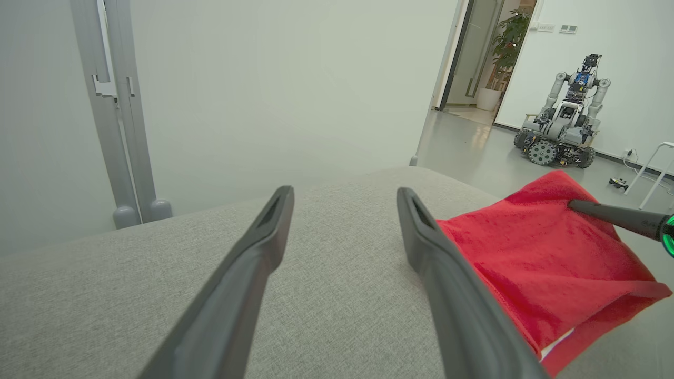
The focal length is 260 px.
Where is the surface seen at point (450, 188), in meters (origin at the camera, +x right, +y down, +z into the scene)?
(0.248, 0.016, 0.549)

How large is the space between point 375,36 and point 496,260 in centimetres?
69.5

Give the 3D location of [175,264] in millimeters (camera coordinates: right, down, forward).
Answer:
(-157, 82, 251)

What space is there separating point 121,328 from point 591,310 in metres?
0.401

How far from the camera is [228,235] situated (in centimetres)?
30.5

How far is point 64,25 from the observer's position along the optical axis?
0.376 meters

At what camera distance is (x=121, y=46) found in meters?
0.431

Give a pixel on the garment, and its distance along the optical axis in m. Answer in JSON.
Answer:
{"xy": [543, 263], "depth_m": 0.268}

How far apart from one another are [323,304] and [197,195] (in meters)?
0.510

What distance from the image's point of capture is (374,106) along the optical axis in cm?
85.8

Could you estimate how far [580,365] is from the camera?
220 millimetres

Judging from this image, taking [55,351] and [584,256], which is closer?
[55,351]

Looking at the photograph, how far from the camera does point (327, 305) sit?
0.758ft

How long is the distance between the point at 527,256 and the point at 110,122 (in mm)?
684

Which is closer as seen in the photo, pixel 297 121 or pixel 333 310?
pixel 333 310

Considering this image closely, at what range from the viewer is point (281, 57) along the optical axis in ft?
1.996

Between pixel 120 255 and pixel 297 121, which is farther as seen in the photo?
pixel 297 121

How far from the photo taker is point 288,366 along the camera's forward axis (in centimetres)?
18.0
